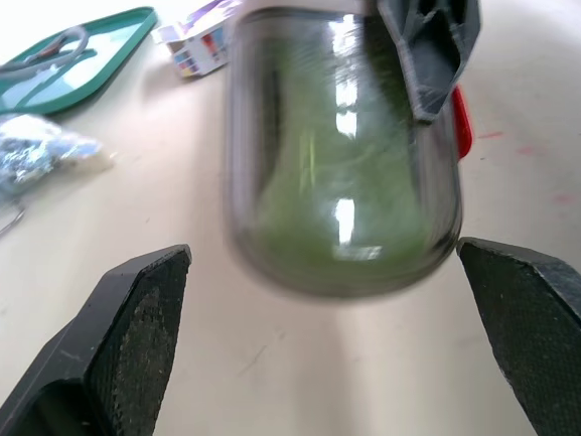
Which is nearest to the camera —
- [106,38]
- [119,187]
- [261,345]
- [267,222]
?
[267,222]

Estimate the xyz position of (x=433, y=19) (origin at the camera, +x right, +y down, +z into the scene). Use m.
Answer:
(0.036, -0.049, 0.096)

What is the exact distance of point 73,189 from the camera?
0.281 meters

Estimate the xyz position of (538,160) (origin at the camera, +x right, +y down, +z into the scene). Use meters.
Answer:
(0.120, -0.028, 0.187)

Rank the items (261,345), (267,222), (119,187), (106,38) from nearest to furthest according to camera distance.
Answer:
(267,222) → (261,345) → (119,187) → (106,38)

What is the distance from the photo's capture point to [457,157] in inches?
4.23

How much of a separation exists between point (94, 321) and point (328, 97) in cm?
7.3

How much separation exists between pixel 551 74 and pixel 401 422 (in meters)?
0.213

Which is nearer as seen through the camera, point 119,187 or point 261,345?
point 261,345

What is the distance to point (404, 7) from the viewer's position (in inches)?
3.79

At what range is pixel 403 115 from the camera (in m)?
0.098

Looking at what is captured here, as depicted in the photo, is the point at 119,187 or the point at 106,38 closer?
the point at 119,187

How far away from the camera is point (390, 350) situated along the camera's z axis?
0.486ft

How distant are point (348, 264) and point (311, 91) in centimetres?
4.5

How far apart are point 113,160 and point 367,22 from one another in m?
0.244

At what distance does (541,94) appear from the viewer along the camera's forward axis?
21.7 centimetres

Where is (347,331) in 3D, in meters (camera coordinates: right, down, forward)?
(0.023, 0.046, 0.157)

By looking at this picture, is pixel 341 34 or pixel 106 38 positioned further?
pixel 106 38

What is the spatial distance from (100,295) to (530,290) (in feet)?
0.258

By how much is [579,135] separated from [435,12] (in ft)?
0.469

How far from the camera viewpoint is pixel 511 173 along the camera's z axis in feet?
0.611

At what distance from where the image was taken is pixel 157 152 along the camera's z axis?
28.4 centimetres

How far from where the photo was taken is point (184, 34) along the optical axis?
1.077ft
